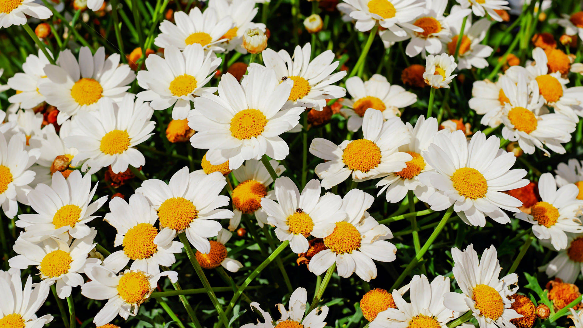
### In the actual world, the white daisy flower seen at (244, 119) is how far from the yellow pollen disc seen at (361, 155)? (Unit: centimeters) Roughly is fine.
5

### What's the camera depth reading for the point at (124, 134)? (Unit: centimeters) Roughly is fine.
28

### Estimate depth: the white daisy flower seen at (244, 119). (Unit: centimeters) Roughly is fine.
25

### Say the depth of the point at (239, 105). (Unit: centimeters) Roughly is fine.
26

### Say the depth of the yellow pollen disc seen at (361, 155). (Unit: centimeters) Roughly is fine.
26

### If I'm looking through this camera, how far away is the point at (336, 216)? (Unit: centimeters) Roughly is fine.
25

